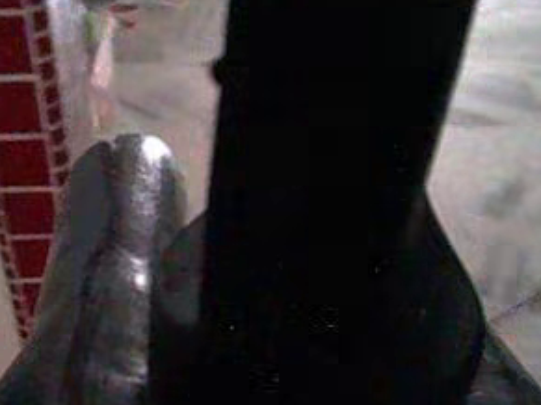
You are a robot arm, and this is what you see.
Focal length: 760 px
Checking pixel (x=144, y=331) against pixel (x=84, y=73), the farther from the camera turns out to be pixel (x=84, y=73).
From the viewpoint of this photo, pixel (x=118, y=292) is 69 mm away.
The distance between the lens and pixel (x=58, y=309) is 68 mm.
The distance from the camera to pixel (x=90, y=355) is 62 mm.
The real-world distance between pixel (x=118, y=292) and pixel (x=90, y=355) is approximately 8 mm.
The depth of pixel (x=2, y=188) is 611 mm.
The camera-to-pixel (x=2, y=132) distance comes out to 581 mm.
